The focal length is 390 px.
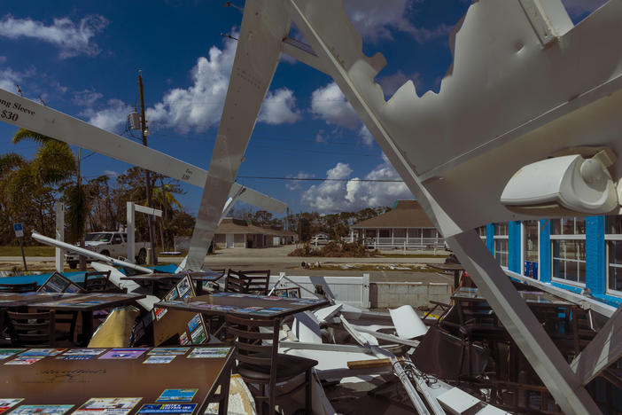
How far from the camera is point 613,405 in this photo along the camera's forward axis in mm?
3010

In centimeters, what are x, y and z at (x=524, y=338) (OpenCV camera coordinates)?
(114, 70, 208)

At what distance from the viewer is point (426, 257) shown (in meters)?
26.4

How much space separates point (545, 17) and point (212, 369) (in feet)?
7.27

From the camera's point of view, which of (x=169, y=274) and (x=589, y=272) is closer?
(x=589, y=272)

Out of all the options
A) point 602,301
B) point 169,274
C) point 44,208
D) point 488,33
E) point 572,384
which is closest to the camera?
point 488,33

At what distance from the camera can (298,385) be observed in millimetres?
3615

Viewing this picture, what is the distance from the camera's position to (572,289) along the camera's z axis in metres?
5.73

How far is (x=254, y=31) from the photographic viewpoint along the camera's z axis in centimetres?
409

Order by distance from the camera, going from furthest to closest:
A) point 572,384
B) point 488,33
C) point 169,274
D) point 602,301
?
point 169,274
point 602,301
point 572,384
point 488,33

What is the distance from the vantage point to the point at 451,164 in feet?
6.86

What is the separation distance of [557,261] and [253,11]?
6.07 m

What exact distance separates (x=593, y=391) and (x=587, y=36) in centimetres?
291

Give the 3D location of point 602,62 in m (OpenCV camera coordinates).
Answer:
(1.05, -0.52, 1.40)

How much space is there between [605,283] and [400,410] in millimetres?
3227

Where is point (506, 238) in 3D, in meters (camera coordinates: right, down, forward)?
(4.52, 0.71, 8.98)

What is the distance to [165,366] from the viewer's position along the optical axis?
208 cm

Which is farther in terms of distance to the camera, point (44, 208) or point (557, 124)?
point (44, 208)

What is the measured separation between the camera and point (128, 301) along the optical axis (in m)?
4.17

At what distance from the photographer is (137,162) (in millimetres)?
6195

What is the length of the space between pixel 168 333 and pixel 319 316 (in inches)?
101

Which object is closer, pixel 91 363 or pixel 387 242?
pixel 91 363

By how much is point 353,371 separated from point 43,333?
3187 millimetres
